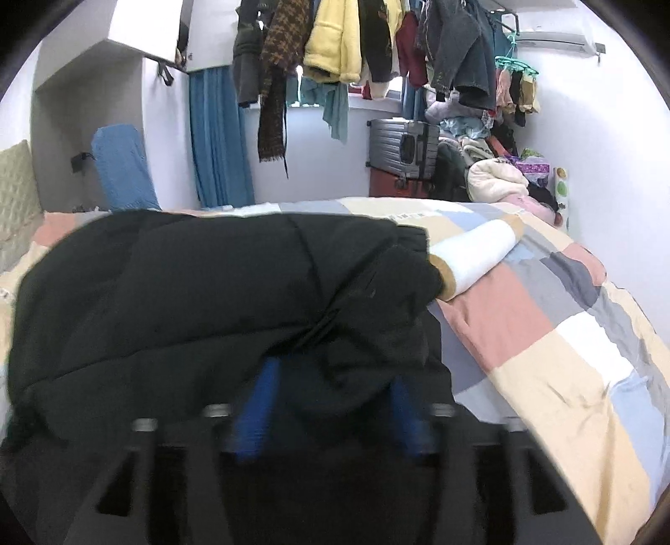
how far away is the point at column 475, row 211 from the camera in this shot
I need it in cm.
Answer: It's 68.1 centimetres away.
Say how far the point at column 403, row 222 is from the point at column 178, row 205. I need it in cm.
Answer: About 140.4 centimetres, straight-line.
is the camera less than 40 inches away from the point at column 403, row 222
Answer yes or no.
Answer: yes
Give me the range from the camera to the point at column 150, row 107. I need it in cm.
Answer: Depth: 75.2 centimetres.
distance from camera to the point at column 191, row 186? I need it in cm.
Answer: Maybe 152.2 centimetres.
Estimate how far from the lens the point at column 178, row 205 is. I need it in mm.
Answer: It's about 1326 millimetres away.
